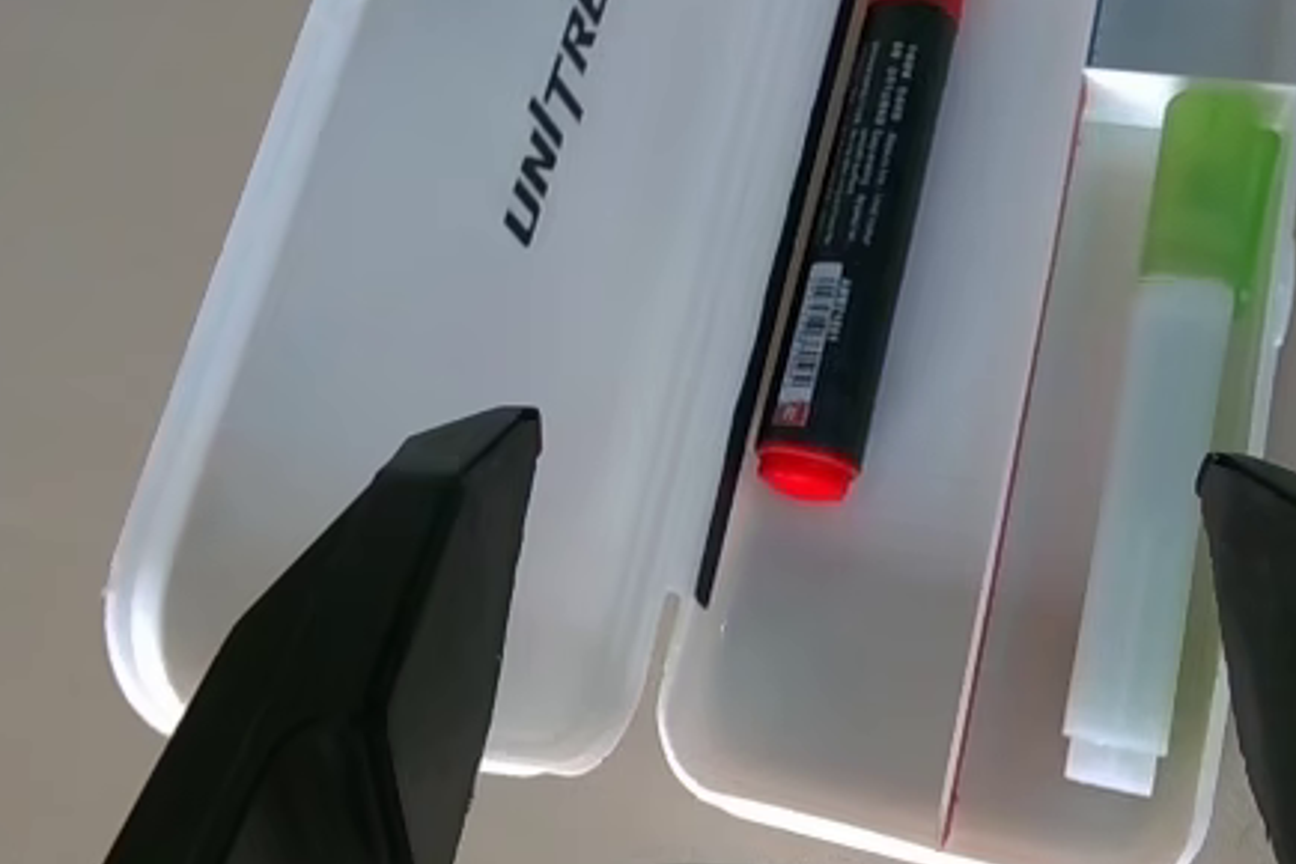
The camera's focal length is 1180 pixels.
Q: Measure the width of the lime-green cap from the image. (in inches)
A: 0.7 inches
